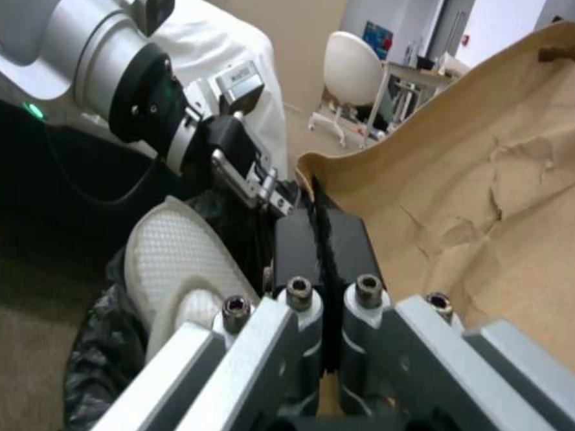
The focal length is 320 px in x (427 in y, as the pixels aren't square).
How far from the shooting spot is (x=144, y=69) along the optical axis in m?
0.236

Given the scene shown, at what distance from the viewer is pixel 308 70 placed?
3.788 metres

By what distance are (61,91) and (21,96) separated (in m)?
0.029

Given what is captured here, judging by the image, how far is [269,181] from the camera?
10.24 inches

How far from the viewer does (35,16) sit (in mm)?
217

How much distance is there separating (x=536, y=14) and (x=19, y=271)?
4.269 meters

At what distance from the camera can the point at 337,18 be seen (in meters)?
3.564

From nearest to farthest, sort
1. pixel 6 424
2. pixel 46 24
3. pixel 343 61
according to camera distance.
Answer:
pixel 46 24 < pixel 6 424 < pixel 343 61

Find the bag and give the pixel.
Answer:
(491, 190)

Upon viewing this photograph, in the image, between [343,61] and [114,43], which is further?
[343,61]

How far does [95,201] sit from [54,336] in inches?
9.54

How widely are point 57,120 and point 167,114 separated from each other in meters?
0.086

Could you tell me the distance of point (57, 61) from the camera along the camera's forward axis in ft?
0.740

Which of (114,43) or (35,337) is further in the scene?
(35,337)

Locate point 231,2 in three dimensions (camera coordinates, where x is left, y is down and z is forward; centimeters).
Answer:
(63.9, -182.0, 355.7)

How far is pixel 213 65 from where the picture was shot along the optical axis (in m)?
0.540

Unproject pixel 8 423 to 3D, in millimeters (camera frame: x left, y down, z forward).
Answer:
(445, 249, 500)

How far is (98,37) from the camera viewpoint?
22.7 centimetres
